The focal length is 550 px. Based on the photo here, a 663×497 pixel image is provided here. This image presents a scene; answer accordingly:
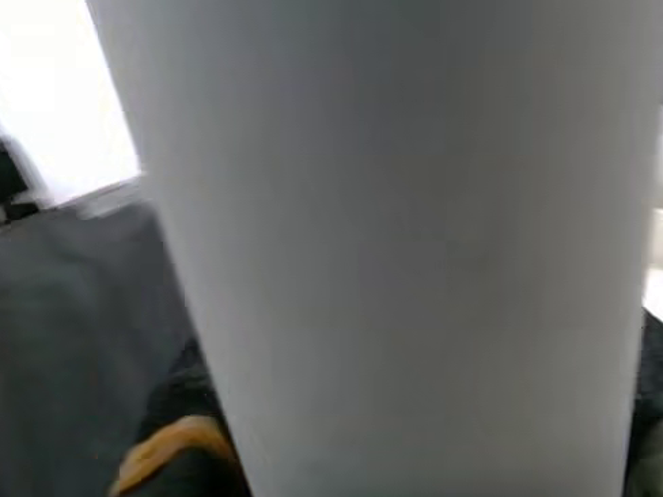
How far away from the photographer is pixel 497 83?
4.4 centimetres

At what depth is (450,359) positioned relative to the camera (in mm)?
55

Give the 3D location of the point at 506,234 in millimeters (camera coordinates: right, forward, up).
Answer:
(16, 49, 1)

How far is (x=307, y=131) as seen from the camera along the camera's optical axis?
4.8cm

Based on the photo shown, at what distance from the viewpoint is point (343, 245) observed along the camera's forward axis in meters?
0.051

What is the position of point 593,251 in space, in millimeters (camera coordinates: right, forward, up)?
(25, 52, 0)

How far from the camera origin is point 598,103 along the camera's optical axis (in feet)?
0.151

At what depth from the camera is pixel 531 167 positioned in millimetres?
47

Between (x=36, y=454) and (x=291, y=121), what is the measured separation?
28.2 centimetres

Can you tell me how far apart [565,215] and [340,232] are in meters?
0.021

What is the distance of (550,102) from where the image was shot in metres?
0.045

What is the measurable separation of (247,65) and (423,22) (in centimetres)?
1.5

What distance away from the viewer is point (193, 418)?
0.065m

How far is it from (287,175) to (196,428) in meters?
0.032

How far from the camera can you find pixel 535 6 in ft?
0.140

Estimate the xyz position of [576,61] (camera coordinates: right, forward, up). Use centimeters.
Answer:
(2.0, 4.4, 1.6)

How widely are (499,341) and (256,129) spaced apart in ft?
0.101
